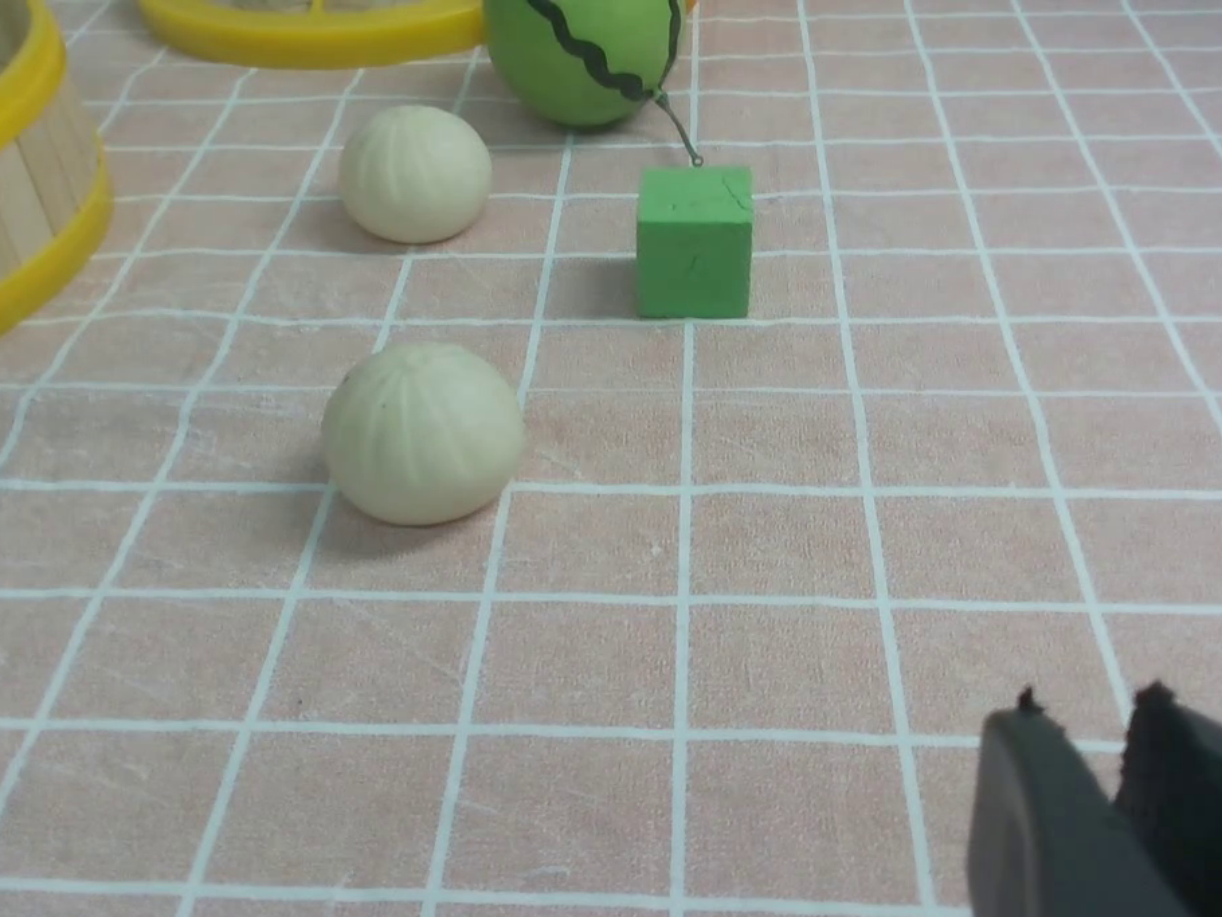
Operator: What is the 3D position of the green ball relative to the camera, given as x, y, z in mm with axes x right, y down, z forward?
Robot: -8, -167, 450
